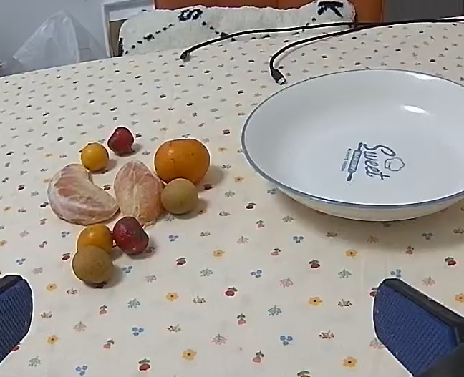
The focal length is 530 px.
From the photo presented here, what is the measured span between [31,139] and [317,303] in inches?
14.65

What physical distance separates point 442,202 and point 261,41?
43.8cm

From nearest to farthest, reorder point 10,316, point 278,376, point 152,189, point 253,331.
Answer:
point 10,316 < point 278,376 < point 253,331 < point 152,189

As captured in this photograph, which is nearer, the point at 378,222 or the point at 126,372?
the point at 126,372

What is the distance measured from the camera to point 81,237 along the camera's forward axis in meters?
0.367

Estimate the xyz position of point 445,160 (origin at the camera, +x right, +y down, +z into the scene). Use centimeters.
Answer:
(16.7, -2.0, 39.7)

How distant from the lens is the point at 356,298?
31.0 centimetres

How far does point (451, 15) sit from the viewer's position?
5.940 feet

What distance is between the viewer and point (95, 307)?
33.3 centimetres

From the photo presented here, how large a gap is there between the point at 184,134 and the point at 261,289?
0.215 meters

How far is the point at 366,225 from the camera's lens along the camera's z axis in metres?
0.363

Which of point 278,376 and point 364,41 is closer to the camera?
point 278,376

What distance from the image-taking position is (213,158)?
0.462 meters

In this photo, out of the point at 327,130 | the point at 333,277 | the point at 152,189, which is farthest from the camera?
the point at 327,130

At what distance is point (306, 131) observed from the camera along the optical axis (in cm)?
45.3

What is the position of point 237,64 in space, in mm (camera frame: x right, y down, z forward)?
(7, -149, 635)

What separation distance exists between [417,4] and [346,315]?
179.8 cm

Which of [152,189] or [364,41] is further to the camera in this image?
[364,41]

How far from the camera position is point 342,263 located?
0.336 meters

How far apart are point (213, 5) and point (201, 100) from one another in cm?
57.0

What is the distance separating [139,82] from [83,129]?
117 millimetres

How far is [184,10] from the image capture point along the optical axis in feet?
3.320

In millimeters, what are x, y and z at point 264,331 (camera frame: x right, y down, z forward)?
(19, 82, 301)
